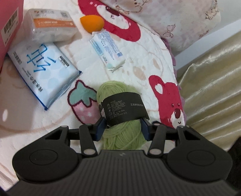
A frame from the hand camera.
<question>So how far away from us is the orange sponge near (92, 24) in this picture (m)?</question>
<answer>around 0.189 meters</answer>
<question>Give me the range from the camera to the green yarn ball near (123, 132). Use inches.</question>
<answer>around 5.2 inches</answer>
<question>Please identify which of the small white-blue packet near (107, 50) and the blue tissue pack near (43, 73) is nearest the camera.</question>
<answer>the blue tissue pack</answer>
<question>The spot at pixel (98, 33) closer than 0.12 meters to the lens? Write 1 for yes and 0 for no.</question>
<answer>0</answer>
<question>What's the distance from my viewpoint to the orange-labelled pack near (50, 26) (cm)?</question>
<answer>around 11.7 centimeters</answer>
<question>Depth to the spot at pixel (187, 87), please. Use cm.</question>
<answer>around 66.5 centimeters</answer>
